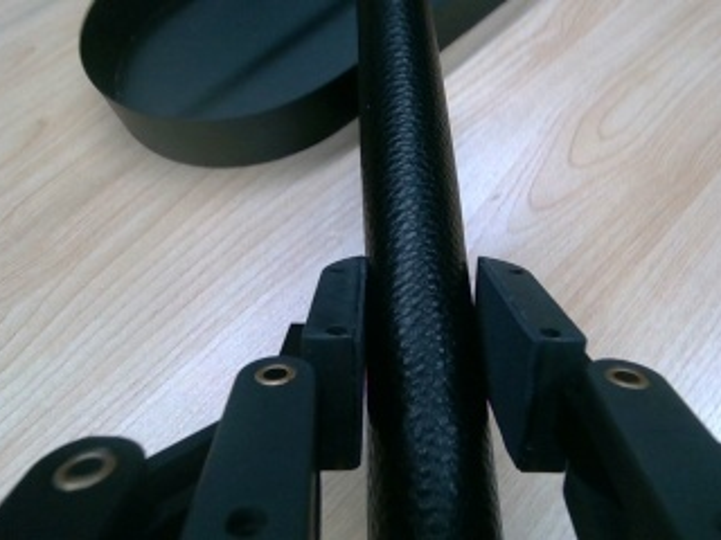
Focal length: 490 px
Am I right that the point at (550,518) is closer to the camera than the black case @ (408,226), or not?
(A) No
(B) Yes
(A)
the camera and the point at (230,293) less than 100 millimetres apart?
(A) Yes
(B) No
(B)
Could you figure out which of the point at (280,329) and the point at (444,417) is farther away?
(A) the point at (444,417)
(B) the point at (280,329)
(B)
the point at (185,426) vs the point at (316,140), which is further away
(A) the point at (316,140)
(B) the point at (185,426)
(A)
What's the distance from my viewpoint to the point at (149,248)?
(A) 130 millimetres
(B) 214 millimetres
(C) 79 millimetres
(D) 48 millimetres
(B)
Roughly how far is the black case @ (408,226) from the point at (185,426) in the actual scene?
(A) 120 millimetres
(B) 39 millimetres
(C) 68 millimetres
(A)
